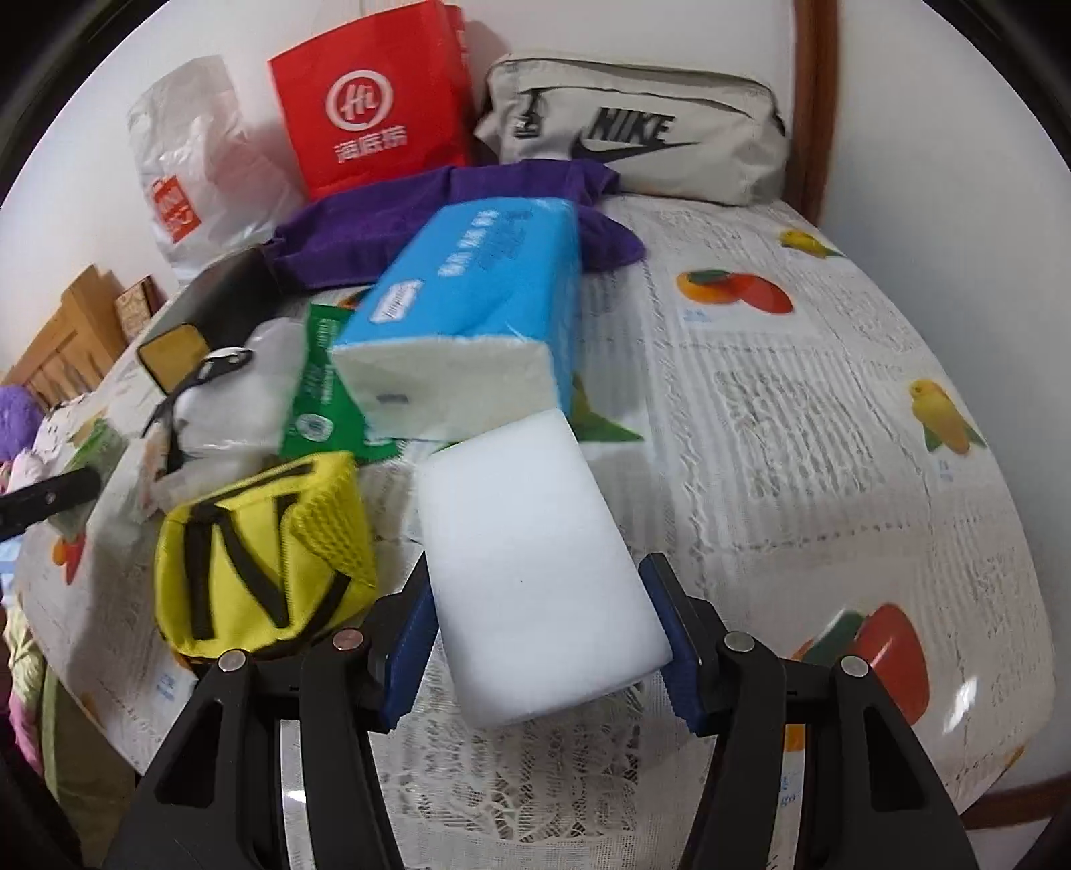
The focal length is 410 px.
Which vertical edge of the picture, right or left, is furthest from the yellow pouch?
a: right
b: left
a: right
If the white sponge block at [548, 620] shifted slightly right in the frame, would the horizontal distance between the white sponge block at [548, 620] and the yellow pouch shrink?
a: no
b: yes
a: no
Suppose a person claims the white sponge block at [548, 620] is farther from the lens than the blue tissue pack. Is that person right or wrong?
a: wrong
b: right
a: wrong
If a torch held at the camera lights two identical objects, which ends up lit more strongly, the white sponge block at [548, 620] or the blue tissue pack?
a: the blue tissue pack
b: the white sponge block
b: the white sponge block
